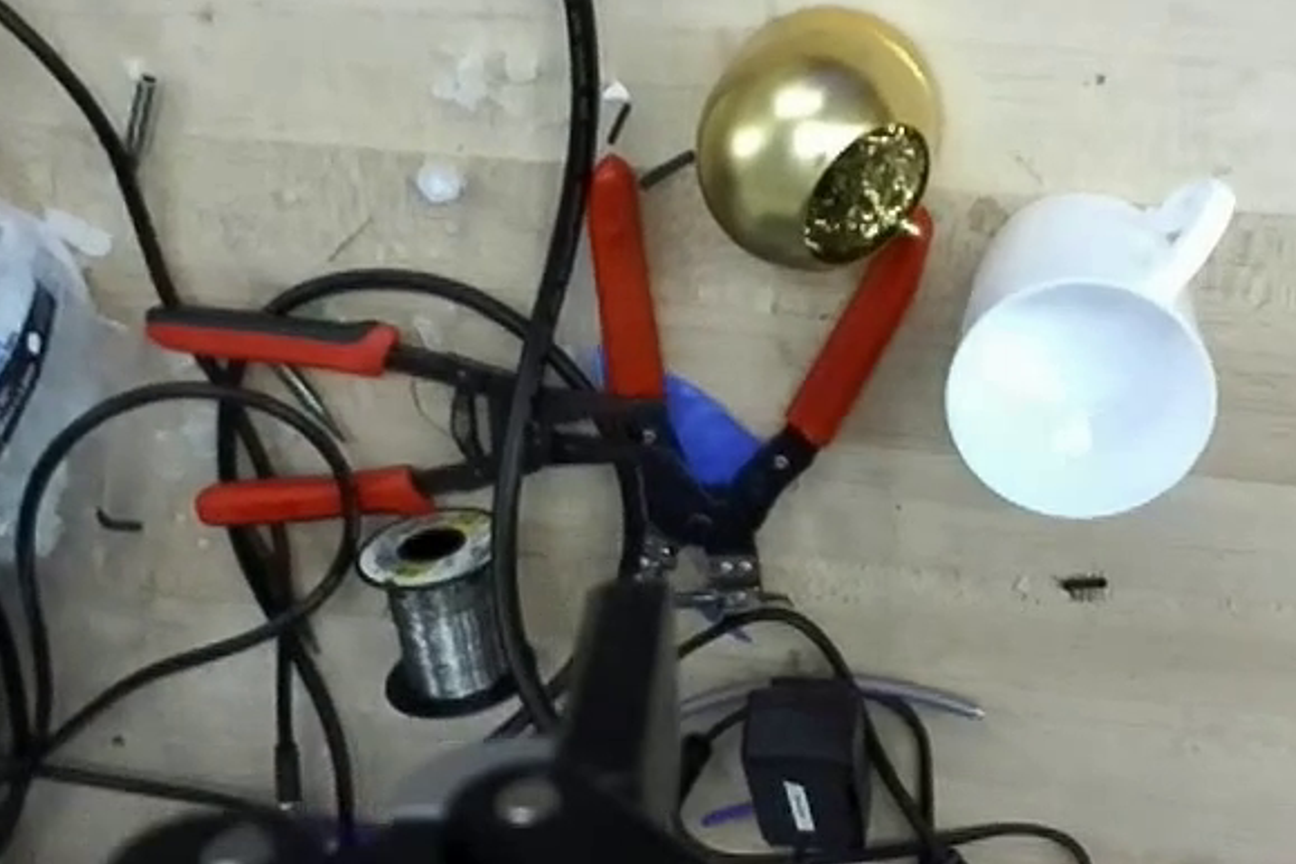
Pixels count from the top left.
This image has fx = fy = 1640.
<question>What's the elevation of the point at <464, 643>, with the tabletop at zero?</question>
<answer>About 47 mm.</answer>
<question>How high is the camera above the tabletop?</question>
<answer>About 490 mm.</answer>
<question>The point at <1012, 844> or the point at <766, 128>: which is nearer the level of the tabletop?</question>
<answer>The point at <1012, 844>.</answer>
